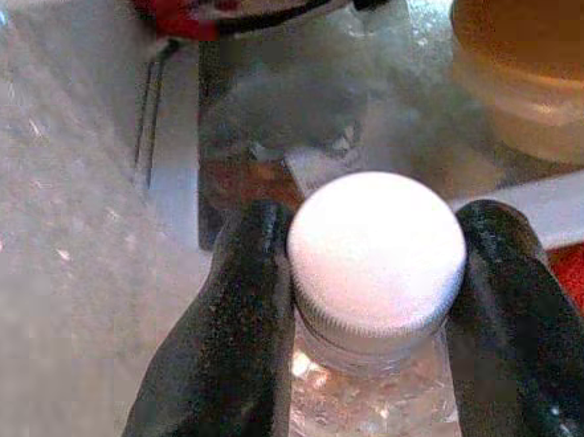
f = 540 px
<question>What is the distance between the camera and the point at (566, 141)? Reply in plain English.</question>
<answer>Measured from the camera, the point at (566, 141) is 25.4cm away.</answer>
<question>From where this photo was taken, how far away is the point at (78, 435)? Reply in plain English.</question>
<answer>Relative to the camera, the point at (78, 435) sits at a depth of 18.1cm.</answer>
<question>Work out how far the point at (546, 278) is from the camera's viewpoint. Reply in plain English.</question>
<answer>Measured from the camera, the point at (546, 278) is 7.4cm away.</answer>
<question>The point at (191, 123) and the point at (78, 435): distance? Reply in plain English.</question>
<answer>The vector from the point at (191, 123) to the point at (78, 435) has a length of 23.9cm.</answer>
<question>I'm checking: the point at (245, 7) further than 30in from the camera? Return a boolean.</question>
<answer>False</answer>
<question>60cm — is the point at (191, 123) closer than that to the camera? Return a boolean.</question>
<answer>True</answer>
